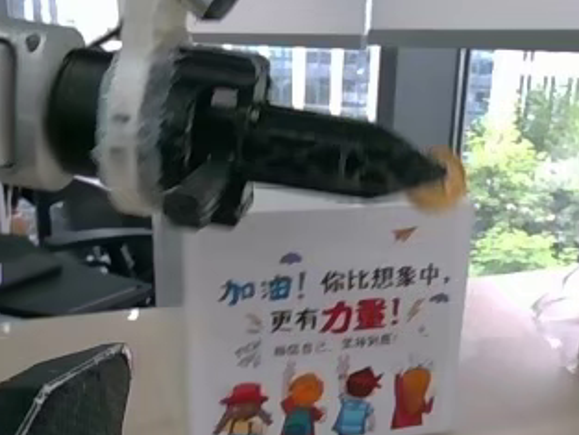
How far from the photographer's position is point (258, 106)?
266 millimetres

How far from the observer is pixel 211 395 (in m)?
0.369

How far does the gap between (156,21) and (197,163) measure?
48mm

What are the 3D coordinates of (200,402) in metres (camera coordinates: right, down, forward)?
(-0.045, 0.094, 0.367)

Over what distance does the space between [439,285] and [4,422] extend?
0.347 metres

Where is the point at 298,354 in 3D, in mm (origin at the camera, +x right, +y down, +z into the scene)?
(5, 72, 379)

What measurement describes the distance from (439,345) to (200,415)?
137mm

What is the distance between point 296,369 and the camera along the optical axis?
379 mm

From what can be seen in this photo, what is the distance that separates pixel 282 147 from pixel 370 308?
0.149m

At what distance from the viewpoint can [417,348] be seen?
400 mm

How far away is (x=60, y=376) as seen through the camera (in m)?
0.080

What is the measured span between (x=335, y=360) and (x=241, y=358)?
51 mm

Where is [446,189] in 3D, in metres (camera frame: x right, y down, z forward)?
(0.067, -0.011, 0.316)

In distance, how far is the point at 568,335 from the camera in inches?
22.02

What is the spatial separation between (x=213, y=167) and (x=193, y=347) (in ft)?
0.436

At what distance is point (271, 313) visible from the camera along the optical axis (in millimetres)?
371

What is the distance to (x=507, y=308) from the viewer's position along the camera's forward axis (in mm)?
645

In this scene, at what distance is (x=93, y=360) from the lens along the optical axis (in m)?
0.090
